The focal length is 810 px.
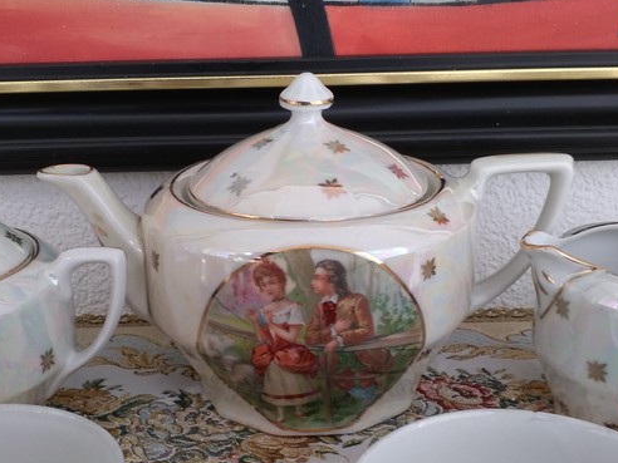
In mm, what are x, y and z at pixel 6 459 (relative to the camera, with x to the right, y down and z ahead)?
(-144, 109, 380)

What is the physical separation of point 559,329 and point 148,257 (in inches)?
9.2

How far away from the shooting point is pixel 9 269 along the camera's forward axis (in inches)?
17.6

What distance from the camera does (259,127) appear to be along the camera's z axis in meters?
0.58

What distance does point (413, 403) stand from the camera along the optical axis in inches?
20.2

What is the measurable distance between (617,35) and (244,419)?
1.19 ft

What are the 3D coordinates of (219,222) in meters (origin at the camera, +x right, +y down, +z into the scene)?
(-0.05, 0.00, 0.43)

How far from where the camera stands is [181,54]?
0.57 m

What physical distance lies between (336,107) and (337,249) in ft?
0.60

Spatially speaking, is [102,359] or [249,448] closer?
[249,448]

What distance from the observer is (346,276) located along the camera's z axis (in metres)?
0.42

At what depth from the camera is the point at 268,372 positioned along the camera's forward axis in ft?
1.46

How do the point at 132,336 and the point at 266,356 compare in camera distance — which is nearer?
the point at 266,356

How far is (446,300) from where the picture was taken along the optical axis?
17.8 inches

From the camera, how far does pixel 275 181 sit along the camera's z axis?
0.45 m

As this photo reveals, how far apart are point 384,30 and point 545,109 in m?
0.12

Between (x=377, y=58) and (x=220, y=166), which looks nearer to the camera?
(x=220, y=166)

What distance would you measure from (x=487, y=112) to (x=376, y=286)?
204mm

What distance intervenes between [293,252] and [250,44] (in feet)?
0.67

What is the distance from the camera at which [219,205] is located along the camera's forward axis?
1.48 feet

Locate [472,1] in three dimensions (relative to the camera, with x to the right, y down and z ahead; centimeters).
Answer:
(11, -15, 56)
